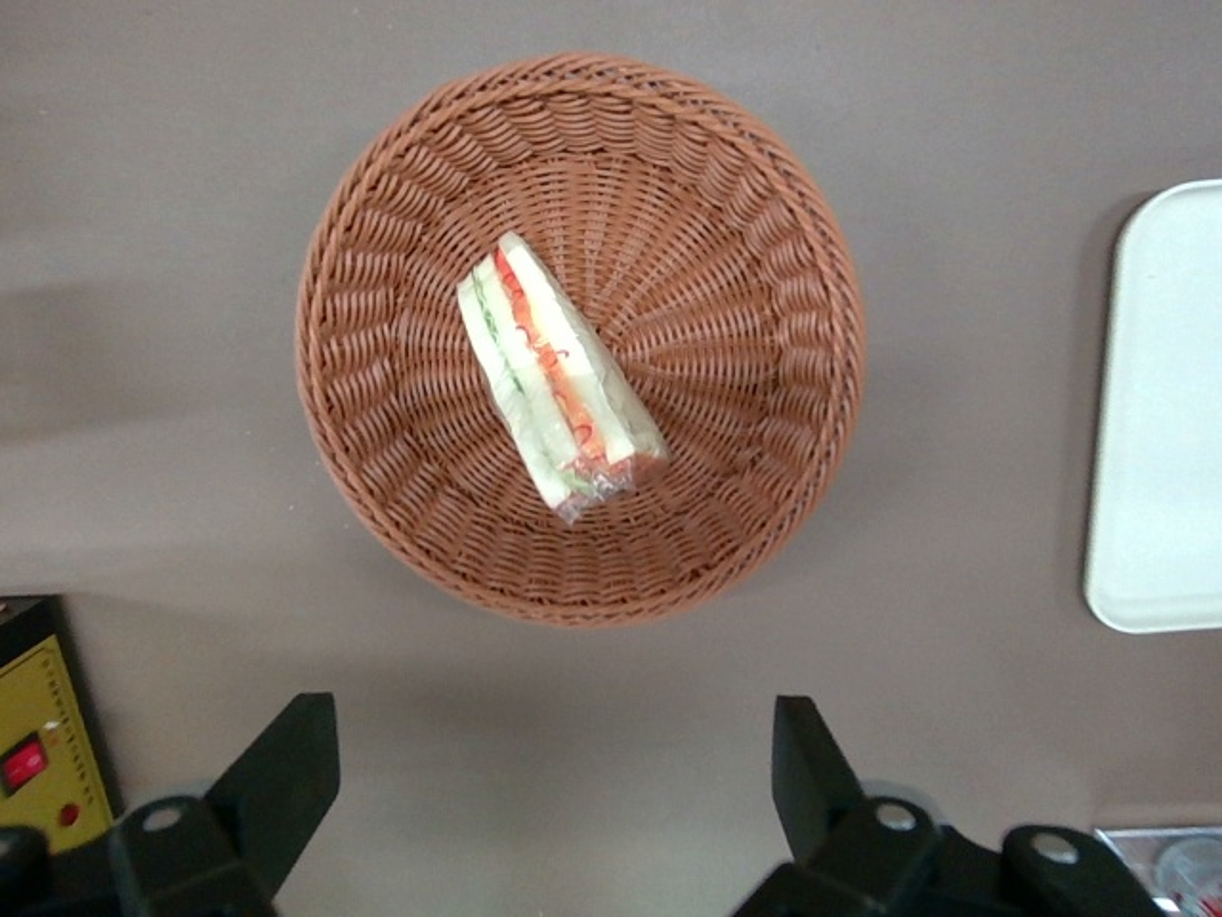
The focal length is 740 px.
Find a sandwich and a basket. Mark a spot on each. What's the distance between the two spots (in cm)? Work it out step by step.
Sandwich: at (556, 373), depth ~ 33.8 cm
Basket: at (764, 230), depth ~ 37.8 cm
Offset in the image plane ~ 13.0 cm
Depth offset = 37.8 - 33.8 = 4.0 cm
Total distance = sqrt(offset in the image plane**2 + depth offset**2) = sqrt(13.0**2 + 4.0**2) = 13.6 cm
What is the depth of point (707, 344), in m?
0.41
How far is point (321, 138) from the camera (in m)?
0.40
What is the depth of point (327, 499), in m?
0.46
